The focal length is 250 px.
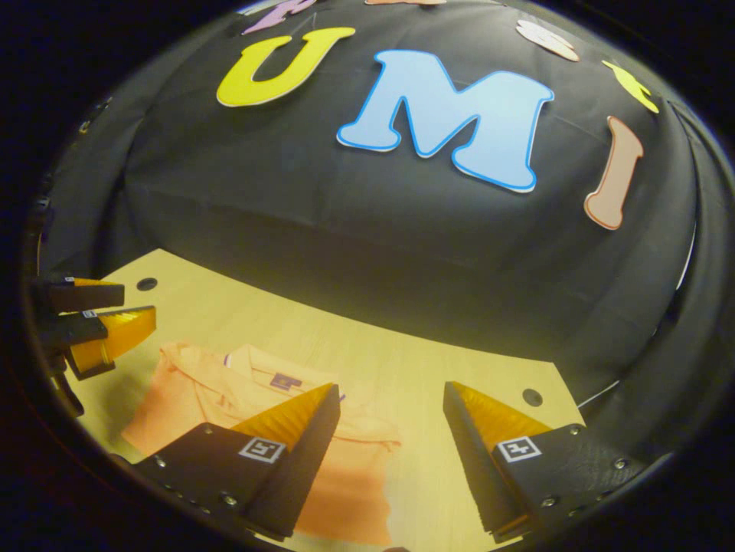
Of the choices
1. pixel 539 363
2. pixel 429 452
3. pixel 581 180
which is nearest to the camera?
pixel 429 452

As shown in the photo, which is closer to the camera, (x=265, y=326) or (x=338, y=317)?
(x=265, y=326)

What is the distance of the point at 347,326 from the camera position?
445mm

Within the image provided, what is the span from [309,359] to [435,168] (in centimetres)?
39.8

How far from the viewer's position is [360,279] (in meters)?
0.45

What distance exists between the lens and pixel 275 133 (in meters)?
0.37

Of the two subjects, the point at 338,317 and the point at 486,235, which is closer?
the point at 486,235

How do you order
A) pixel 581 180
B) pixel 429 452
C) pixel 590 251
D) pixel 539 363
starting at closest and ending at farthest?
pixel 429 452, pixel 581 180, pixel 590 251, pixel 539 363

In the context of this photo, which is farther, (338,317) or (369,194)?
(338,317)

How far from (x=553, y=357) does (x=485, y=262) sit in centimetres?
37.1

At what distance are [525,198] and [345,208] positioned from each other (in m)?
0.31

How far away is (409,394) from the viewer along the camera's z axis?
12.84 inches

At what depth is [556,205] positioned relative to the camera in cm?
33.0

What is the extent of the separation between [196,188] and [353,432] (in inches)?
24.01

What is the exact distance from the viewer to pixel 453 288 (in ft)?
1.40

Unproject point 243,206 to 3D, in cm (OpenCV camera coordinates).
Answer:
(-25.1, -15.6, 42.7)

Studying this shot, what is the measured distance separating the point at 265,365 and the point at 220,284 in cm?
25.8

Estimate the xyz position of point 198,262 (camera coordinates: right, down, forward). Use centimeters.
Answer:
(-41.5, -4.0, 49.5)

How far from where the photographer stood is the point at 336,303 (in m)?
0.47

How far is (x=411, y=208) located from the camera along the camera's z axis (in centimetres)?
38.4

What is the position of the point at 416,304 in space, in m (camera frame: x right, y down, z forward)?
(0.090, 0.061, 0.449)

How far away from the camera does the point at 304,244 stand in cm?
43.5

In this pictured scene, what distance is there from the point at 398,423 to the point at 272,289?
0.37 m
